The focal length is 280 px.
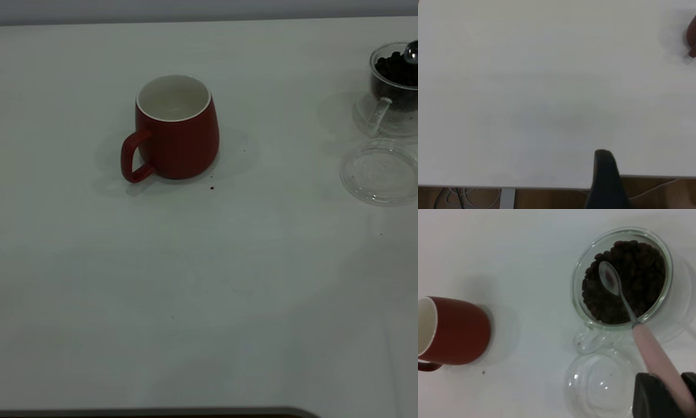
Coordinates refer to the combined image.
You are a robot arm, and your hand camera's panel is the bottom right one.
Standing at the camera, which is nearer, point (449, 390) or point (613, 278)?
point (613, 278)

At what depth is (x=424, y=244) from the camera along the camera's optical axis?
0.566 meters

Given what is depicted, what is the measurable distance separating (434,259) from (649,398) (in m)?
0.523

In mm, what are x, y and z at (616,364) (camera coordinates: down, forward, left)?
(54, 303, -63)

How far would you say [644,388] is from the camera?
109 mm

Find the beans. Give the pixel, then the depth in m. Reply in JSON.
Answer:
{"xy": [627, 290], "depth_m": 0.239}

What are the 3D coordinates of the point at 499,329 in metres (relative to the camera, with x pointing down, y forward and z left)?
(0.023, 0.406, 0.083)

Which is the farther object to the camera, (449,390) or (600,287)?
(449,390)

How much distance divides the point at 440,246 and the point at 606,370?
0.398 m

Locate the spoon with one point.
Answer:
[654,350]

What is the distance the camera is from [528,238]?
1.353 feet

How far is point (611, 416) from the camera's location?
0.295 m

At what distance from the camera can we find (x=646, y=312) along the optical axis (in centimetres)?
21.8

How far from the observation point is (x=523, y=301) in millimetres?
392

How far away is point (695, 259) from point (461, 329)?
0.927 feet

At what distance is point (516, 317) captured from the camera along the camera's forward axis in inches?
15.47

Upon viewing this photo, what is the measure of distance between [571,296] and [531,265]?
8.5 cm

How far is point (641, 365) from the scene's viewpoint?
0.289m
